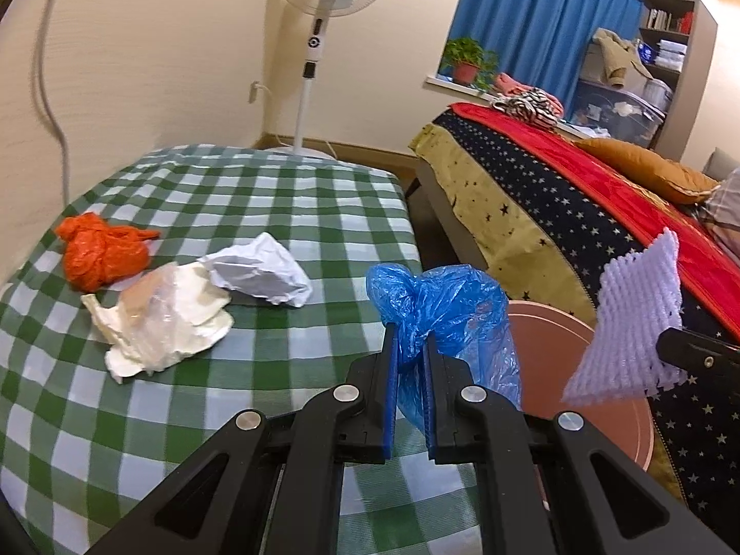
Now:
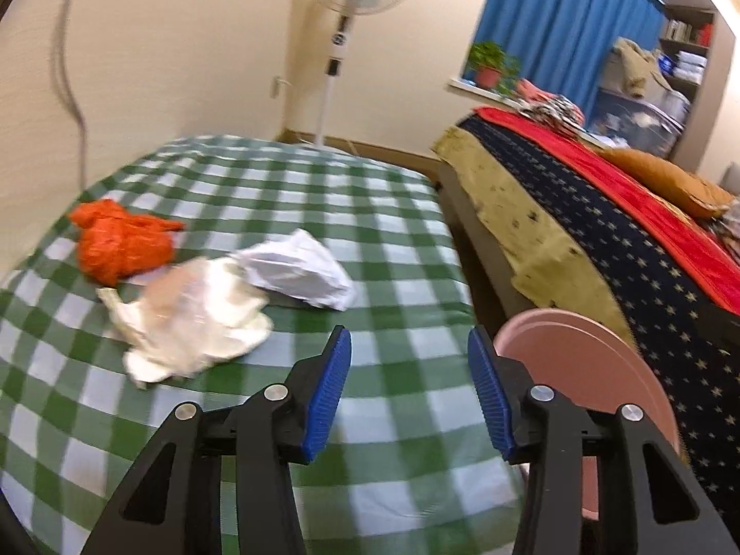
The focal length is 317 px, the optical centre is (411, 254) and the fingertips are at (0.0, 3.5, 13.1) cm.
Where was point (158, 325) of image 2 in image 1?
[133, 326]
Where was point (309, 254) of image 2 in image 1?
[270, 256]
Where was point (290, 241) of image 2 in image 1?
[254, 244]
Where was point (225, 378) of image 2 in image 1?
[192, 372]
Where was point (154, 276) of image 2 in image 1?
[130, 282]
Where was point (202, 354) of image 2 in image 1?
[172, 350]
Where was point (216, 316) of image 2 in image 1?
[184, 315]
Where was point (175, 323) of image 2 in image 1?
[147, 323]
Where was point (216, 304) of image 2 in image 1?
[184, 305]
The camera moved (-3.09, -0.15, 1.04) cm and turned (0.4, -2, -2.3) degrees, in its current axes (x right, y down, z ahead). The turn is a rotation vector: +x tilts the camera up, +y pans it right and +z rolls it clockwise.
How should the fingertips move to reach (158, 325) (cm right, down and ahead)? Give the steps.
Match in image 1: (133, 326)
Lens distortion: too large to triangulate
Depth by eye ~ 13.7 cm
Right of the camera ~ -14.6 cm
Down from the camera ~ 4.1 cm
Offset = (right, down, depth) - fingertips = (-14.6, 4.1, 13.7) - (0.0, 3.5, 13.1) = (-14.6, 0.6, 0.6) cm
Between the fingers? no
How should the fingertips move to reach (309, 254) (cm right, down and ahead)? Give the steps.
Match in image 1: (270, 256)
Lens distortion: too large to triangulate
Depth by eye ~ 25.7 cm
Right of the camera ~ -8.6 cm
Down from the camera ~ 0.0 cm
Offset = (right, down, depth) - fingertips = (-8.6, 0.0, 25.7) - (0.0, 3.5, 13.1) = (-8.6, -3.5, 12.6) cm
Between the fingers? no
